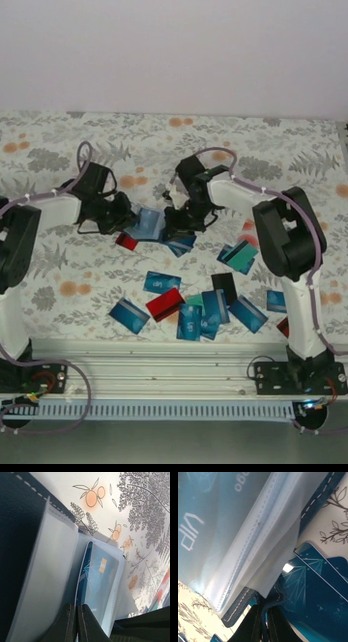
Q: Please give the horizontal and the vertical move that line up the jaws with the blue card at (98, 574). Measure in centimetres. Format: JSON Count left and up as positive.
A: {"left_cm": -1.8, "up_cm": 0.3}
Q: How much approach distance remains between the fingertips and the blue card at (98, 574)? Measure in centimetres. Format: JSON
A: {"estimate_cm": 4.0}
